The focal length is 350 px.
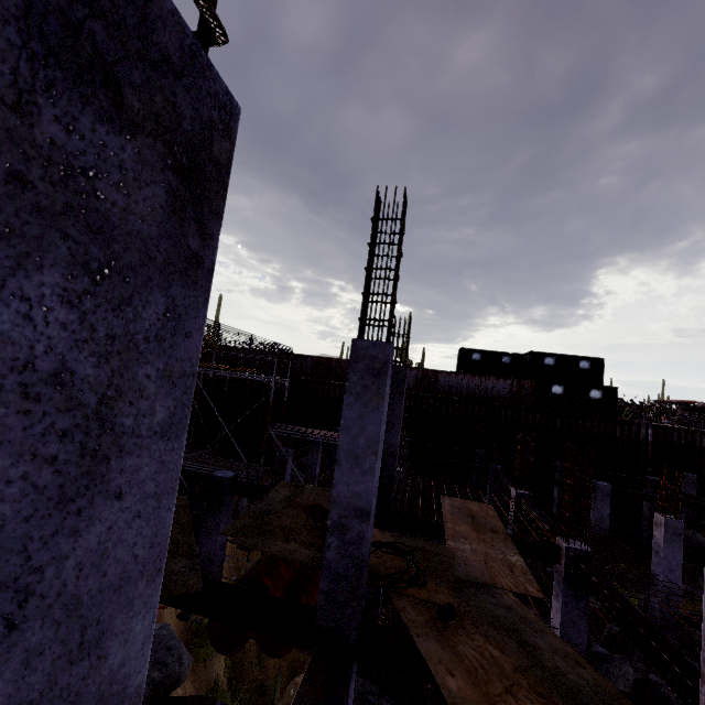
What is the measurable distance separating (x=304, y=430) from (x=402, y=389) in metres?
5.92

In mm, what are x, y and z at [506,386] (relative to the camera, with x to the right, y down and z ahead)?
(13153, 2876, 30172)

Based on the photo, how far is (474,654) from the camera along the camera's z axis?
4.82 meters

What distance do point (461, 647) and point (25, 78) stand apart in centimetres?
662

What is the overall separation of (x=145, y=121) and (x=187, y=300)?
343 millimetres

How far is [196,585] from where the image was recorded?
5.54 meters

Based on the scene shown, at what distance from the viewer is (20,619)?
53cm

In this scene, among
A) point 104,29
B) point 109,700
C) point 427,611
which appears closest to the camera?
point 104,29

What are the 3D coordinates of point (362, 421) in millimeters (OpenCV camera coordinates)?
(153, 1009, 5164)

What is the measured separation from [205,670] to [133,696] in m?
27.7

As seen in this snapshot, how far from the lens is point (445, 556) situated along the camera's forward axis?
295 inches

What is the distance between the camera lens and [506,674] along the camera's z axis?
179 inches

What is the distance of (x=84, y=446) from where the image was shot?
0.60 m

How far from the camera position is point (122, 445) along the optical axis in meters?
0.67

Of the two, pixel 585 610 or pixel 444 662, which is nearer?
pixel 444 662

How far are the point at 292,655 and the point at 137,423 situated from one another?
118 feet

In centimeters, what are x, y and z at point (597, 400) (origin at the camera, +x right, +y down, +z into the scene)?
(1995, 390, 2869)

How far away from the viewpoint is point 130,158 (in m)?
0.62

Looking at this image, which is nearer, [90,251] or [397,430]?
[90,251]

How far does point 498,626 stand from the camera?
5.50m

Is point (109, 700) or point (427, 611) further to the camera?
point (427, 611)

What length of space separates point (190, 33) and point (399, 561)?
805 centimetres

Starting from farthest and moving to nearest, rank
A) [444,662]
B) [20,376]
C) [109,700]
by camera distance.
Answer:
[444,662] → [109,700] → [20,376]
